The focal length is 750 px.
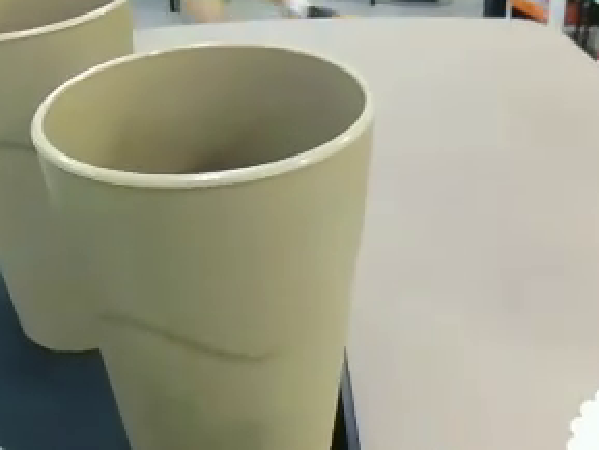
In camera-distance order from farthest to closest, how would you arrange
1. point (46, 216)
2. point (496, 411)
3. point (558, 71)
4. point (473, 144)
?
point (558, 71)
point (473, 144)
point (496, 411)
point (46, 216)

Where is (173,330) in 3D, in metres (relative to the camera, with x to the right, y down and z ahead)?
(-0.030, 0.025, 0.175)

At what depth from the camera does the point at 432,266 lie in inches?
15.61

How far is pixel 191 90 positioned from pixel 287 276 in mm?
77

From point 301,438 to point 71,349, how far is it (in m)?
0.160

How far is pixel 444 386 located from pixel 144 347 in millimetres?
178

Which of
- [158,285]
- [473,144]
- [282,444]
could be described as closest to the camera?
[158,285]

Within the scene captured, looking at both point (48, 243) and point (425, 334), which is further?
point (425, 334)

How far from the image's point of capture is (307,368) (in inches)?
7.77

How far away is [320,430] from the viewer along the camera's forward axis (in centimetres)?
22.3

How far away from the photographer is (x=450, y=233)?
1.389 ft

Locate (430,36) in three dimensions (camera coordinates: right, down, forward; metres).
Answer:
(0.129, -0.183, 0.708)

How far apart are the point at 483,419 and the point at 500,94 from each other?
35.2 centimetres

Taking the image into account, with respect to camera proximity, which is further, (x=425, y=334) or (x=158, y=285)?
(x=425, y=334)

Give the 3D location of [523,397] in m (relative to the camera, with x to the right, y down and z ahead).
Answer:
(0.100, 0.074, 0.315)

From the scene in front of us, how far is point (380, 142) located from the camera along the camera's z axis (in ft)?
1.698

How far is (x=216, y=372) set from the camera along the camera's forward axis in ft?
0.601

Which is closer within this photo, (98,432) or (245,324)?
(245,324)

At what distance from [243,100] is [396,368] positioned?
0.161m

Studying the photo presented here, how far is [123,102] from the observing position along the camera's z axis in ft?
0.698

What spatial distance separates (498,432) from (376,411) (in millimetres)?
53

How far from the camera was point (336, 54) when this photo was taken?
66.4 cm

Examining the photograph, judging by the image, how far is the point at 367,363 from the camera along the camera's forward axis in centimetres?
33.5
